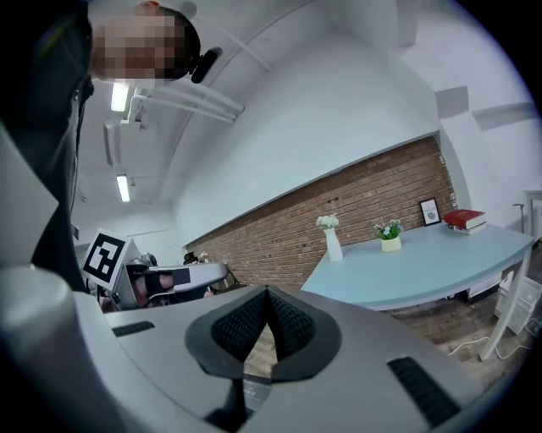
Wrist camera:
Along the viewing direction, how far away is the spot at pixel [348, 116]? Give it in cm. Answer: 79.0 cm
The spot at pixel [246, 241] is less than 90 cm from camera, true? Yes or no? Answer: No
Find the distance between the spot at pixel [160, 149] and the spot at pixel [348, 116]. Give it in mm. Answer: 2943 mm
